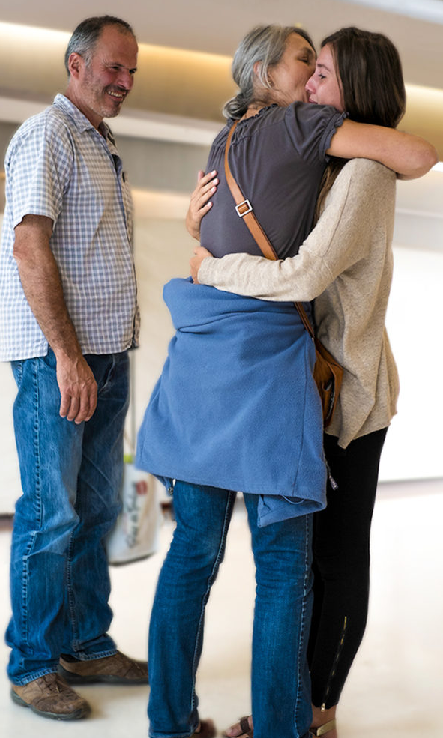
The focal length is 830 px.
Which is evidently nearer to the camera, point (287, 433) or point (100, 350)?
point (287, 433)

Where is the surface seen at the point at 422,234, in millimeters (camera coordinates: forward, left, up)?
(6699, -1592, 1061)

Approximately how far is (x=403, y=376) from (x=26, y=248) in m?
5.28

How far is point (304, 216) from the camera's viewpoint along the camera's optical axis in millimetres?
1694

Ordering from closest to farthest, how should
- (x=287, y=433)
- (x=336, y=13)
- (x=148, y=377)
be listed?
(x=287, y=433), (x=336, y=13), (x=148, y=377)

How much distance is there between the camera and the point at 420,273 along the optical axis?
6.82 m

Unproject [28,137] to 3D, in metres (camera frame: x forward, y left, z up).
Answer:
(2.02, 0.46, 0.56)

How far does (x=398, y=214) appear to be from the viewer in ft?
21.7

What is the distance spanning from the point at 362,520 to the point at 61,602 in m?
0.80

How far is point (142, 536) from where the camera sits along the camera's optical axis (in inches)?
152

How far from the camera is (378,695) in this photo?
222 centimetres

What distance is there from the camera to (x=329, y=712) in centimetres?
189

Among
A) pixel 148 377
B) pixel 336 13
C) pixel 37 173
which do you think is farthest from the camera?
pixel 148 377

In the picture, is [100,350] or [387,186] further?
[100,350]

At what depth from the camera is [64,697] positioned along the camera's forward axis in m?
2.02

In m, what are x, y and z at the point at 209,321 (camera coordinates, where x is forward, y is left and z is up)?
(1.71, 0.02, 0.10)

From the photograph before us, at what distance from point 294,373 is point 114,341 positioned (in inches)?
25.9

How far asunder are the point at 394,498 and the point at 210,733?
4104 mm

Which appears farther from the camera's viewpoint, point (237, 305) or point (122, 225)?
point (122, 225)

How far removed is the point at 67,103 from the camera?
2.12m

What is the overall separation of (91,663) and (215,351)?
3.59 feet

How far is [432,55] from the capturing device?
410 centimetres

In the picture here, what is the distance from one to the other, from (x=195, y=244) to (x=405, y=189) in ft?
6.30
